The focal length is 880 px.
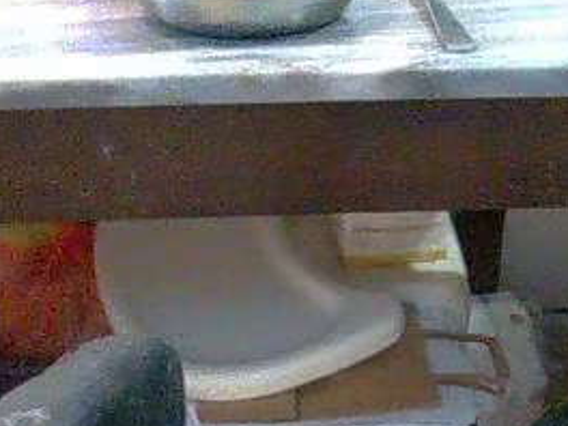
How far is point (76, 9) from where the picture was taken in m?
0.543

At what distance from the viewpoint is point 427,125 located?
1.589 feet

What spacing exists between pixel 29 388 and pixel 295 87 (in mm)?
375

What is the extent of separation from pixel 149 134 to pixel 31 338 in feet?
2.191

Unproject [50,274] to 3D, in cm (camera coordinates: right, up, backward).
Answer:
(-27.6, -7.6, -106.7)

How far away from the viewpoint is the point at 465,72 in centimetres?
44.2

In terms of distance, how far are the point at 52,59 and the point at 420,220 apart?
0.698 meters

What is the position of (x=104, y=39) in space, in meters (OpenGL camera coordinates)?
(-0.094, 0.090, -0.490)

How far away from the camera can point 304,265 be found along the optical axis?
1.049 meters

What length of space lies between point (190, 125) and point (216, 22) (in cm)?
5.5

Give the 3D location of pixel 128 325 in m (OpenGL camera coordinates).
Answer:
(-0.171, -0.126, -0.975)

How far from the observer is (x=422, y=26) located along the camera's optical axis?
0.496m

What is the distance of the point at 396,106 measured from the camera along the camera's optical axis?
478 mm

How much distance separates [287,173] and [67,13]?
0.158m

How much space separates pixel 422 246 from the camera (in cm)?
109.3

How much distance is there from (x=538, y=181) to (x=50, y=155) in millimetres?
273

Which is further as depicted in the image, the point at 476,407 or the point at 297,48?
the point at 476,407

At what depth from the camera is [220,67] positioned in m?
0.450

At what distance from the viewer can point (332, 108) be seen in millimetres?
478

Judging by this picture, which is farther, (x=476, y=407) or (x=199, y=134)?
(x=476, y=407)
